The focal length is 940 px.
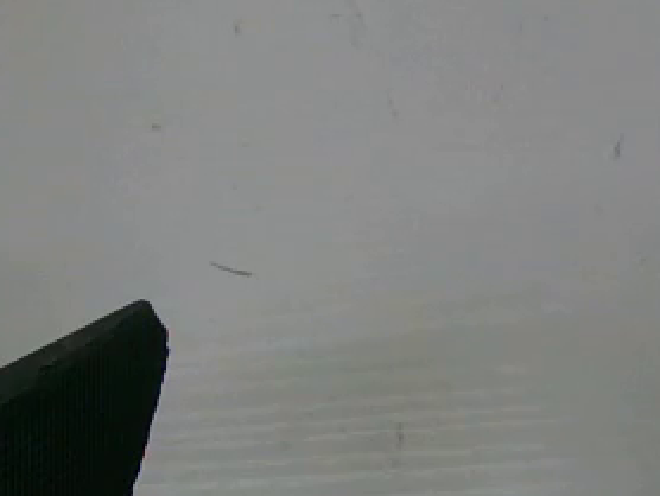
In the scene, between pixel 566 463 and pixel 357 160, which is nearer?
pixel 566 463

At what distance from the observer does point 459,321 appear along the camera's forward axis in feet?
0.79

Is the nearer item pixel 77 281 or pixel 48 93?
pixel 77 281

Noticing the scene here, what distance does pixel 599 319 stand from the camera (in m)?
0.23

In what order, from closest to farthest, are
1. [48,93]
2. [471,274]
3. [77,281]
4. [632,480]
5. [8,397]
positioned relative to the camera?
[8,397], [632,480], [471,274], [77,281], [48,93]

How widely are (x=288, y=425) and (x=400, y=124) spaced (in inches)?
3.66

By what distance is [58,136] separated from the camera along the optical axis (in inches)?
11.51

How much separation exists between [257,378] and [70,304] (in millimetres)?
58

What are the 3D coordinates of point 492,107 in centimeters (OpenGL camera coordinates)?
(4.8, 4.1, -27.0)

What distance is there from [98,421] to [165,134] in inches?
6.47

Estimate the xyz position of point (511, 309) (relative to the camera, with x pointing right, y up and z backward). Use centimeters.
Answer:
(4.7, -1.6, -23.9)

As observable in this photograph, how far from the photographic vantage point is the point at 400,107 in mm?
275

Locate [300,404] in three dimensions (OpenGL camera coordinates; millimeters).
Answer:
(-7, -39, -239)

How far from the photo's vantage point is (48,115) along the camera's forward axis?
29.7 centimetres

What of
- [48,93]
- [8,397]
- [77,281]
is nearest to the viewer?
[8,397]

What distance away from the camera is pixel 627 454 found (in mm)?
217

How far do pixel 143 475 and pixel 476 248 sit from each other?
0.10 metres

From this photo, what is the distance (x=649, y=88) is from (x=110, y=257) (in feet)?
0.53

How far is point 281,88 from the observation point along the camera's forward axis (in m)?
0.29

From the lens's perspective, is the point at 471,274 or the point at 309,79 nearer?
the point at 471,274

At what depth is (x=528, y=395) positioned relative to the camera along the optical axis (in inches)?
8.98

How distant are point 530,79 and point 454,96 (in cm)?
2.3

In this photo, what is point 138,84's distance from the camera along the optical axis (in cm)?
29.7
